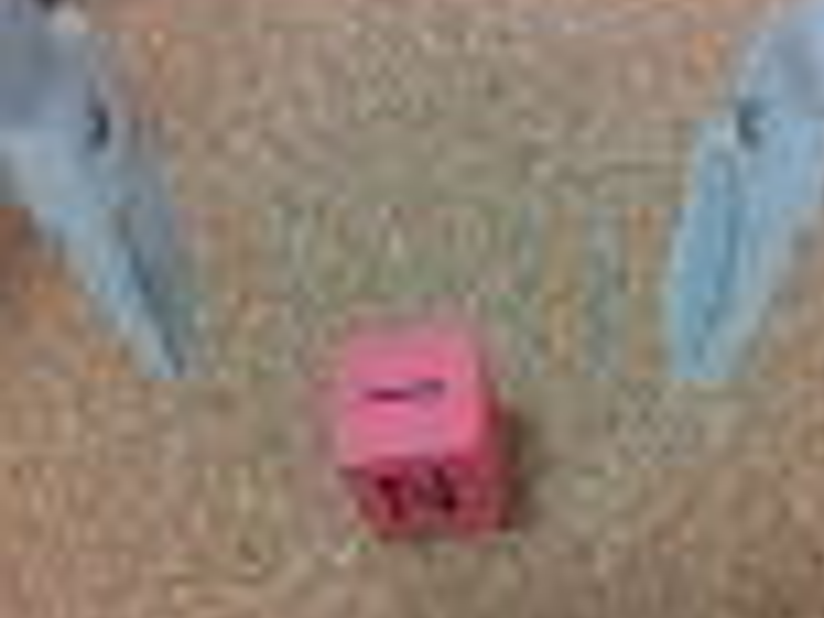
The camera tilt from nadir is 39°.
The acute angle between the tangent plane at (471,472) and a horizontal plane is 87°.
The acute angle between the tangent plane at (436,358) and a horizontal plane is 1°.
